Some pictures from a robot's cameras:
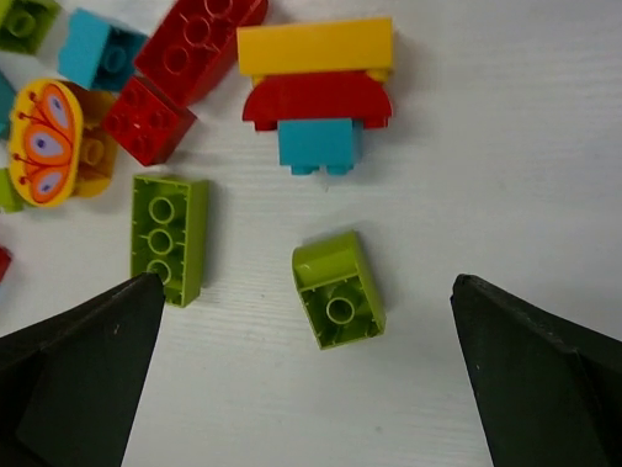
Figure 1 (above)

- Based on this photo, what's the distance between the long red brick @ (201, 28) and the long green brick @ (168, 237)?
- approximately 3.8 in
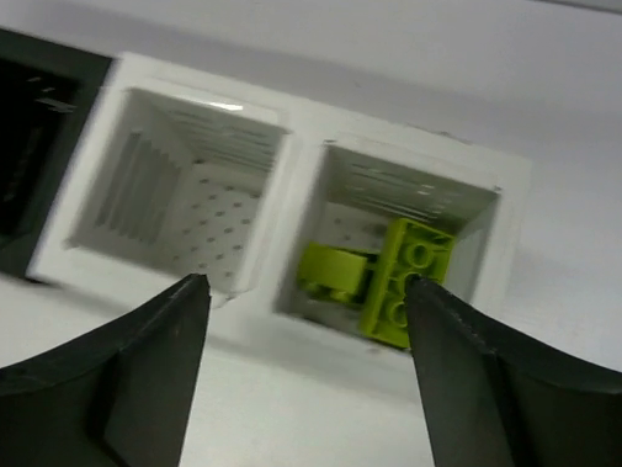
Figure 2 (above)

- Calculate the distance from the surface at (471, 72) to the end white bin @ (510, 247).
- approximately 7.6 in
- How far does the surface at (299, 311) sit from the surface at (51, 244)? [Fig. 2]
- approximately 6.0 in
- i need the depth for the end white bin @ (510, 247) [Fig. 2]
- approximately 7.6 in
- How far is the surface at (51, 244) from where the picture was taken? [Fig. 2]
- approximately 7.9 in
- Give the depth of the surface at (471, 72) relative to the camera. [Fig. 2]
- approximately 13.4 in
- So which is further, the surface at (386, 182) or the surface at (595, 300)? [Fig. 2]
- the surface at (595, 300)
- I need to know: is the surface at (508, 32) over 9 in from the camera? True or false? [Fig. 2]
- true
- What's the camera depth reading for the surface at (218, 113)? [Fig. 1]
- approximately 9.3 in
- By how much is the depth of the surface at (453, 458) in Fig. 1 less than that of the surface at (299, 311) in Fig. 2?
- 2.1 in
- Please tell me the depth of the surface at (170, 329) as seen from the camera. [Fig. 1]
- approximately 10.7 in
